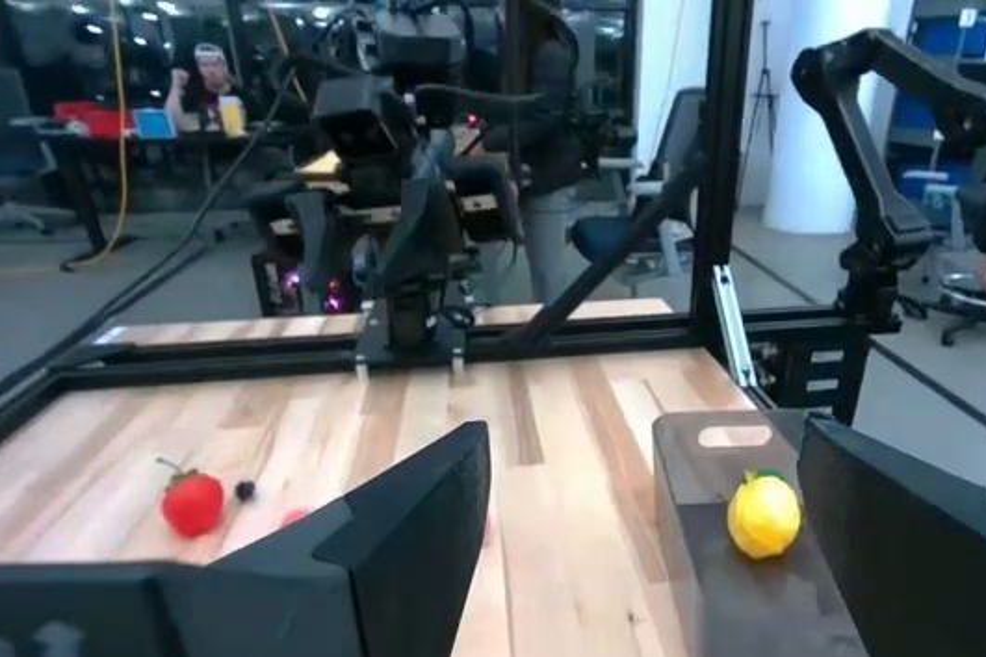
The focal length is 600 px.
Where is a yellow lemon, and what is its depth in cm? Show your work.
Location: (762, 507)
Endpoints: (765, 474), (765, 557)
Size in the image = 557 - 474 = 83 px
Physical size ≈ 5.8 cm
Depth = focal length · physical size / size in the image = 600 · 5.8 / 83 = 41.9 cm
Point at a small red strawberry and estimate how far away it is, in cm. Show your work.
Location: (194, 498)
Endpoints: (191, 471), (193, 537)
Size in the image = √((193 - 191)² + (537 - 471)²) = 66 px
Physical size ≈ 4.9 cm
Depth = focal length · physical size / size in the image = 600 · 4.9 / 66 = 44.5 cm
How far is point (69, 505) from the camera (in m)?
0.473
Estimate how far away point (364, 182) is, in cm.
42.2
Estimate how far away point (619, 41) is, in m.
4.268
